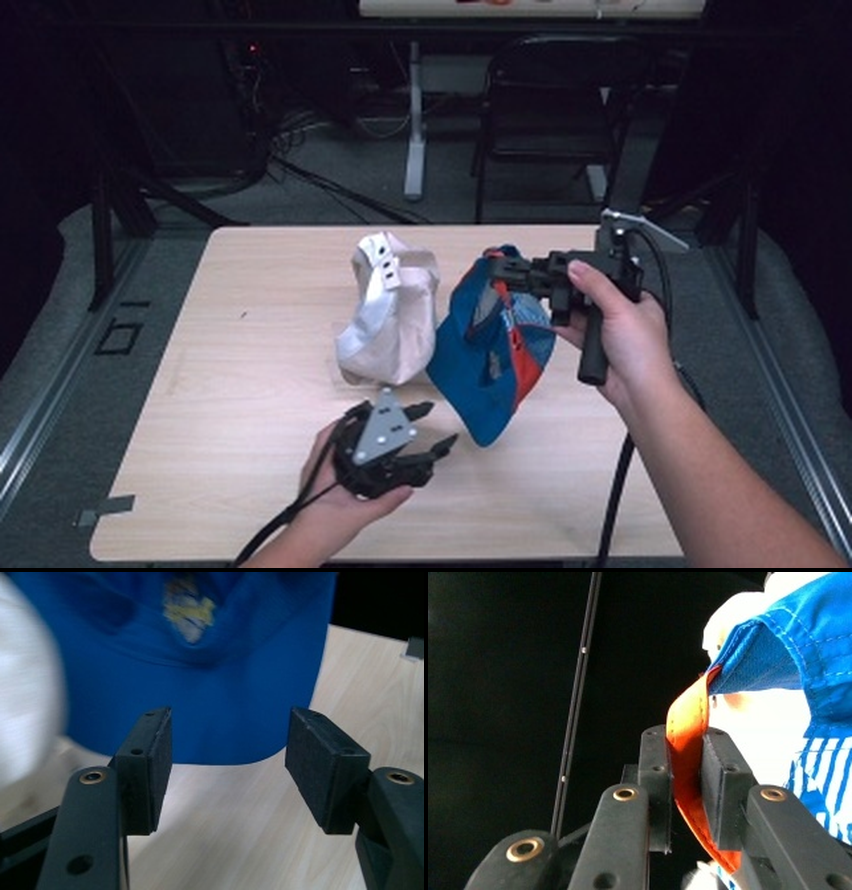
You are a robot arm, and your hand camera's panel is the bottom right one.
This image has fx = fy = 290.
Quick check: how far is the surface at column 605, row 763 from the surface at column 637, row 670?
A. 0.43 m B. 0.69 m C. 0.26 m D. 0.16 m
A. 0.43 m
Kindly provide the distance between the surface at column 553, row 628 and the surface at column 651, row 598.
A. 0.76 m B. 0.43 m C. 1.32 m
B. 0.43 m
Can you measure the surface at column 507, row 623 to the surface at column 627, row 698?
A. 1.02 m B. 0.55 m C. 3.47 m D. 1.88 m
B. 0.55 m
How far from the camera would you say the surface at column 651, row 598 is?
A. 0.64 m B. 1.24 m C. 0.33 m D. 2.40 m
B. 1.24 m
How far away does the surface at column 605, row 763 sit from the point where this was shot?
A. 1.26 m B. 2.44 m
A. 1.26 m
